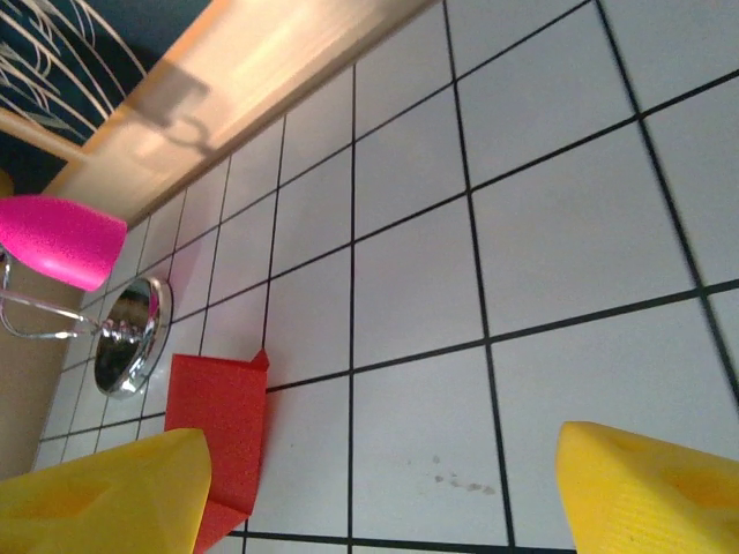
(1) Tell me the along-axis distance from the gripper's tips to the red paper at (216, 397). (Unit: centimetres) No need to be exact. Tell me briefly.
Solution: About 20 cm along the axis.
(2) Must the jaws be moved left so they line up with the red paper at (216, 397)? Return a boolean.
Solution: True
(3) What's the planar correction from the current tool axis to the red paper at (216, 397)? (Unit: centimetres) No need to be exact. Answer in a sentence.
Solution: It's 12 cm left and 16 cm down.
